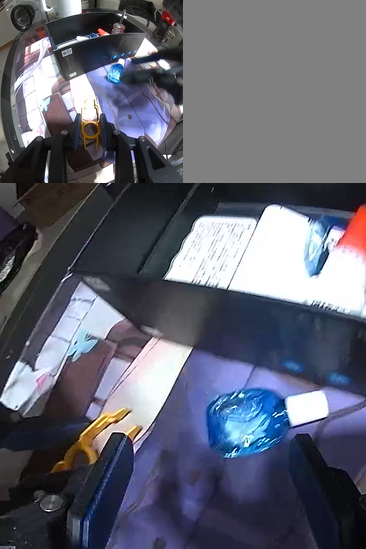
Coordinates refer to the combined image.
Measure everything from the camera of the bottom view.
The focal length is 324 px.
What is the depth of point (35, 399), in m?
0.22
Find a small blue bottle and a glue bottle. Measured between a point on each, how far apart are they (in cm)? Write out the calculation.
Small blue bottle: pixel (248, 425), depth ~ 14.2 cm
Glue bottle: pixel (353, 242), depth ~ 13.0 cm
Offset across the image ~ 9.6 cm
Depth offset = 14.2 - 13.0 = 1.2 cm
Total distance = sqrt(offset across the image**2 + depth offset**2) = sqrt(9.6**2 + 1.2**2) = 9.7 cm
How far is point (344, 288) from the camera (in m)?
0.12
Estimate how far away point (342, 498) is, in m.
0.08
